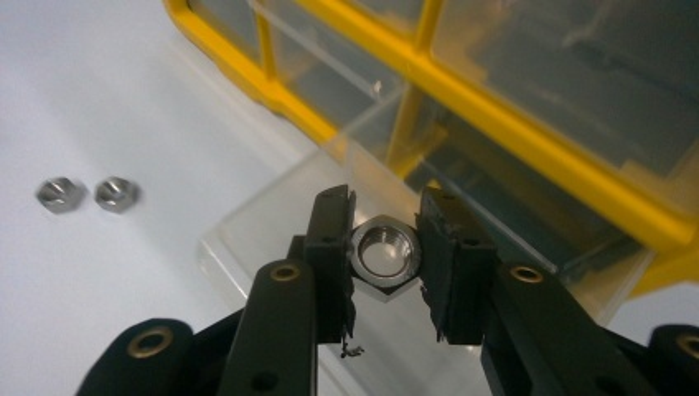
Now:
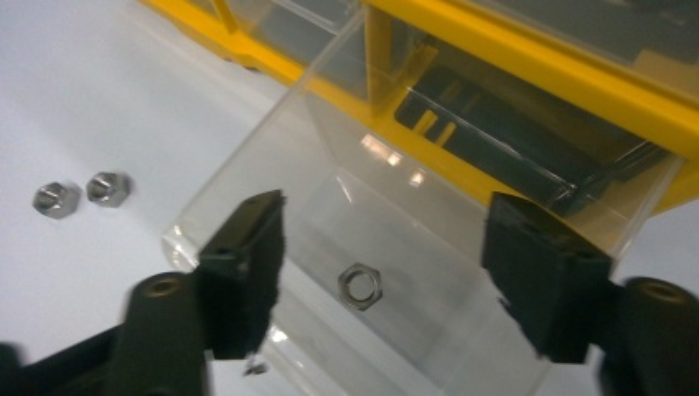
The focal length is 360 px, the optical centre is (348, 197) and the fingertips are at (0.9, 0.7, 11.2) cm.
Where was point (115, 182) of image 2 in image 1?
[126, 189]
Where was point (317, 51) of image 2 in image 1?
[353, 114]
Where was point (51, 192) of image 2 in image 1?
[59, 186]
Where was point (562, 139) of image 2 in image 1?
[550, 225]
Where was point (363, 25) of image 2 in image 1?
[400, 99]
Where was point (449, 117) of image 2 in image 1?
[452, 189]
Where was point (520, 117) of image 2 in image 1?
[514, 200]
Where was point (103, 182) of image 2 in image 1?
[113, 186]
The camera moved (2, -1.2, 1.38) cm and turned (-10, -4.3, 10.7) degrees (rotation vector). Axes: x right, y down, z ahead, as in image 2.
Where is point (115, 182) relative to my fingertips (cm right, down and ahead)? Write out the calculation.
Match in image 1: (126, 189)
Lens distortion: small
Corrected for the turn = (126, 189) rotated by (10, 4.3, -10.7) degrees = (156, 165)
Disparity in x = 156 - 115 = 41 px
Pixels from centre = 156 - 348 = -192 px
Depth = (focal length · move right - pixels from centre · move ahead) / disparity = (360 · 2 - (-192) · 1.38) / 41 = (720 - (-264.96)) / 41 = 984.96 / 41 = 24.0 cm
Right of the camera ≈ -15.7 cm
Down from the camera ≈ -1.0 cm
Offset = (right, down, depth) - fingertips = (-15.7, -1.0, 24.0) - (0.9, 0.7, 11.2) = (-16.6, -1.7, 12.8) cm
If I closed now, would that point be between the fingertips? no
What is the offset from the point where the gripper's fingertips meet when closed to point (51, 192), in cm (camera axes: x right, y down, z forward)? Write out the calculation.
Match in image 1: (59, 186)
Lens distortion: small
Corrected for the turn = (59, 186) rotated by (10, 4.3, -10.7) degrees = (96, 174)
Disparity in x = 96 - 51 = 45 px
Pixels from centre = 96 - 348 = -252 px
Depth = (focal length · move right - pixels from centre · move ahead) / disparity = (360 · 2 - (-252) · 1.38) / 45 = (720 - (-347.76)) / 45 = 1067.76 / 45 = 23.7 cm
Right of the camera ≈ -19.8 cm
Down from the camera ≈ -0.4 cm
Offset = (right, down, depth) - fingertips = (-19.8, -0.4, 23.7) - (0.9, 0.7, 11.2) = (-20.7, -1.1, 12.5) cm
If I closed now, would that point be between the fingertips? no
